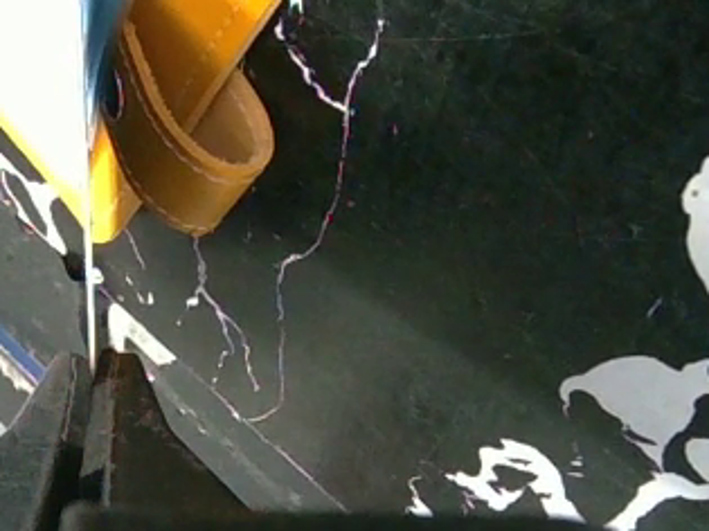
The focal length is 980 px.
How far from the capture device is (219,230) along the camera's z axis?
17.6 cm

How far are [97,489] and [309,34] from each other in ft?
0.243

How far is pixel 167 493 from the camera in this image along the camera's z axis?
0.282 ft

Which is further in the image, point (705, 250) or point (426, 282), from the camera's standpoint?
point (426, 282)

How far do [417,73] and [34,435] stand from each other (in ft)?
0.217

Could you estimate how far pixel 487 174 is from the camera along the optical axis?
13.1cm

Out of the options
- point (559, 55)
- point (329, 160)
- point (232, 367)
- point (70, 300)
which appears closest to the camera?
point (559, 55)

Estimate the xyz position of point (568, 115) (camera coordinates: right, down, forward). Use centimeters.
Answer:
(2.3, -1.7, 11.8)

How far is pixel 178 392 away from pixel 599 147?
133mm

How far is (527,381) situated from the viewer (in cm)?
14.7

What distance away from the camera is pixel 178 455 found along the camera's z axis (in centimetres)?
9.7

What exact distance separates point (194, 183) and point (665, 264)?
68 mm

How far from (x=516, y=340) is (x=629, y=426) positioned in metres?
0.018

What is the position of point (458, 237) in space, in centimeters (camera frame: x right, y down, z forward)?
(1.3, -0.4, 14.0)

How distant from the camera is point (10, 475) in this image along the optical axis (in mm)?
88

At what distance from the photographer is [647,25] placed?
0.351 ft

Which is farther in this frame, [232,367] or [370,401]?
[232,367]

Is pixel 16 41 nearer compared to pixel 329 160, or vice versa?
pixel 329 160

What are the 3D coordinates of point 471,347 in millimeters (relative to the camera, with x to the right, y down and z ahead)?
(16, 12, 151)

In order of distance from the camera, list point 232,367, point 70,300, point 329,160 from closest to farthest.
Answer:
point 329,160 → point 232,367 → point 70,300

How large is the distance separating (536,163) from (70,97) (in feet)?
0.283

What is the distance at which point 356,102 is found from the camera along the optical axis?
0.138m

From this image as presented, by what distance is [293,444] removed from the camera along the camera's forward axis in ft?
0.662
